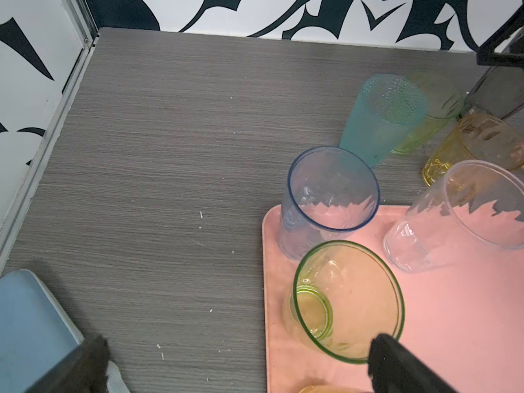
> Tell me whether the salmon-pink tray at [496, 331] sits left of the fingers.
no
> Project the fingertip-to-salmon-pink tray vector onto the approach axis: how long is it? Roughly is fine.
roughly 16 cm
